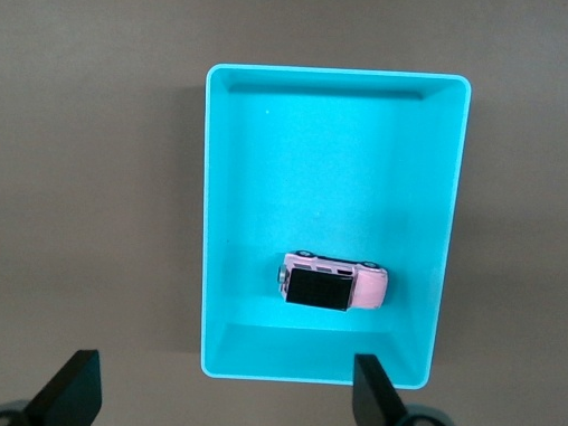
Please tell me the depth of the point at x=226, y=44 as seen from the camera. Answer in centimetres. 47.3 centimetres
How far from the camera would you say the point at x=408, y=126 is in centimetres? 49.9 centimetres
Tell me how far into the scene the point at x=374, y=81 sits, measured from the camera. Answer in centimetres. 43.1 centimetres
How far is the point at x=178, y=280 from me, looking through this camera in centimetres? 53.7 centimetres
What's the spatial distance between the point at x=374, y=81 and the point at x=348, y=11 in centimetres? 9.8 centimetres
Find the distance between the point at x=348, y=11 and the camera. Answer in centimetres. 46.9 centimetres
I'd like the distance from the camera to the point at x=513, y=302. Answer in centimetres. 55.2 centimetres
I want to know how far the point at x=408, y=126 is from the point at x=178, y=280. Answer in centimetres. 33.1 centimetres
